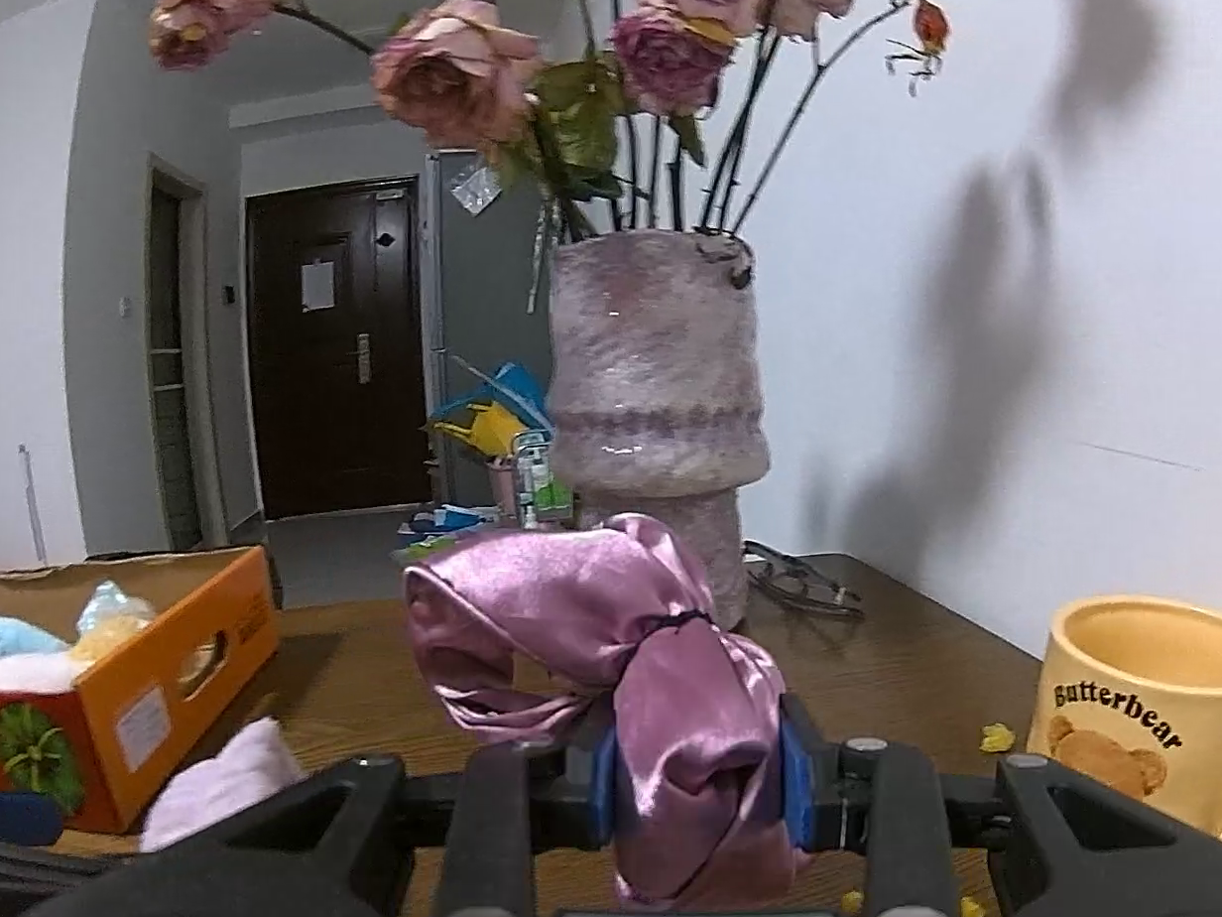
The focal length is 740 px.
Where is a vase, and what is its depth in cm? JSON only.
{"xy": [657, 405], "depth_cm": 39.4}
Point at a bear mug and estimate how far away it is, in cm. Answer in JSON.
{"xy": [1163, 700], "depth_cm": 19.4}
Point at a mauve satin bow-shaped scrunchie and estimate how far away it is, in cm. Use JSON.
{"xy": [590, 606], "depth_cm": 14.6}
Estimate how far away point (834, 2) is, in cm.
31.6
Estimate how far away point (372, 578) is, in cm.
314.0
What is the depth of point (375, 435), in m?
4.397
